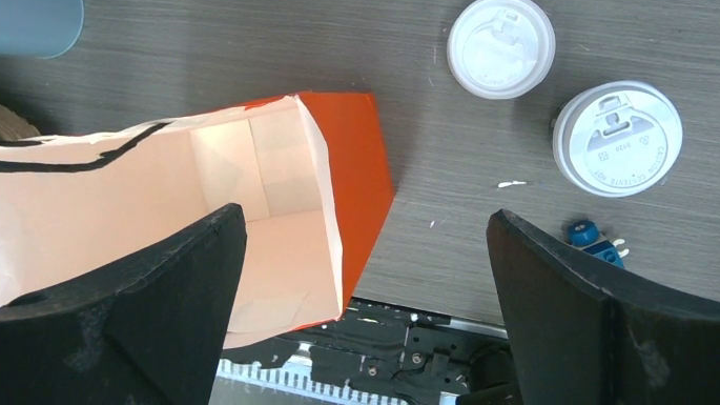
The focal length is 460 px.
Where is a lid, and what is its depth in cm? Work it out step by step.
Pixel: (501, 45)
Edge pixels: (447, 46), (555, 46)
Size in the image = 555 − 447 = 108 px
Real size ≈ 9.5 cm
Distance = focal length × real size / size in the image = 460 × 9.5 / 108 = 40.5 cm
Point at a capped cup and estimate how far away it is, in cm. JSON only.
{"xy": [617, 137], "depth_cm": 33.8}
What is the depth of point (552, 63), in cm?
43.3
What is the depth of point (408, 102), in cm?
45.8
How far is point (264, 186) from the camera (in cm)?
20.5
